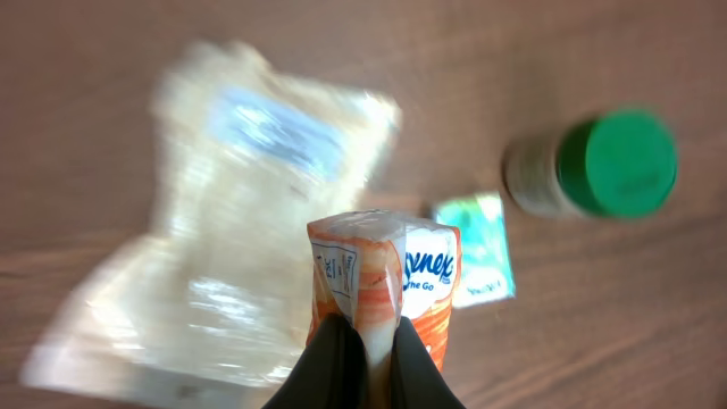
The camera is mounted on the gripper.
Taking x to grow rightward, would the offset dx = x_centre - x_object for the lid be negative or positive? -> Negative
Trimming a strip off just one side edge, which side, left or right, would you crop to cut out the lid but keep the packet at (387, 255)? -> Right
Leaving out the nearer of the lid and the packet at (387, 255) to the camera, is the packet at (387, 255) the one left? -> No
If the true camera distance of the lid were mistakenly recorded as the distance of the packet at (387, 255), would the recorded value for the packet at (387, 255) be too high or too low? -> Too high
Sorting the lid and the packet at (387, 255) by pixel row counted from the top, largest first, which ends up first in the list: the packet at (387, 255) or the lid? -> The packet
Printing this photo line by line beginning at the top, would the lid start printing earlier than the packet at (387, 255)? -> Yes
